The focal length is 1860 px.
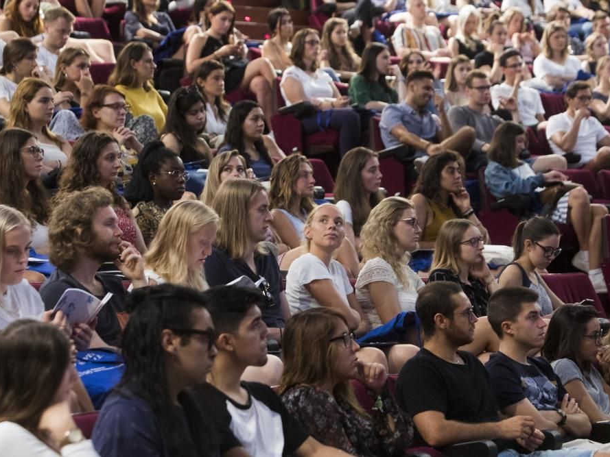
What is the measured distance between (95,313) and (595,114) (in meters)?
8.96

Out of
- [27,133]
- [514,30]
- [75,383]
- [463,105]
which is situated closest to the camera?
[75,383]

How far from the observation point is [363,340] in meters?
6.09

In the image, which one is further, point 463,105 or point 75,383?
point 463,105

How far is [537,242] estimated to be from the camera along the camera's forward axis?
292 inches

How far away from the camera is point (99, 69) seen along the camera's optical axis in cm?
1004

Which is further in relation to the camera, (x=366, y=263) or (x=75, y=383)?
(x=366, y=263)

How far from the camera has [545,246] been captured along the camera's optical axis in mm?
7412

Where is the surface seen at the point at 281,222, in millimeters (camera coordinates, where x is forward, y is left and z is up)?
(7455, 94, 25)

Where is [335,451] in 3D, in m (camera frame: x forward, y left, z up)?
(4.36, -0.07, -0.52)

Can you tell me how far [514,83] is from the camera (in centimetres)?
1238

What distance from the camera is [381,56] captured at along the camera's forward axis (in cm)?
1101

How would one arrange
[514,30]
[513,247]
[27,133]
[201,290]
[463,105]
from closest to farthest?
[201,290] < [27,133] < [513,247] < [463,105] < [514,30]

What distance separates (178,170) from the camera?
680cm

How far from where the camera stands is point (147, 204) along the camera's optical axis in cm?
683

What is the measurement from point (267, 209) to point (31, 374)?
2.83m

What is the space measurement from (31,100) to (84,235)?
243cm

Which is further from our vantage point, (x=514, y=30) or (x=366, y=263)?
(x=514, y=30)

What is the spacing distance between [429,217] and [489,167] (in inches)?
61.4

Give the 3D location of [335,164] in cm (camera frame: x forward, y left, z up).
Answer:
(1061, -17, 36)

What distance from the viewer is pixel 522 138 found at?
1000 cm

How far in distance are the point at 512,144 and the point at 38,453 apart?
6.84 m

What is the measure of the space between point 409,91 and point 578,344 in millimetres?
4083
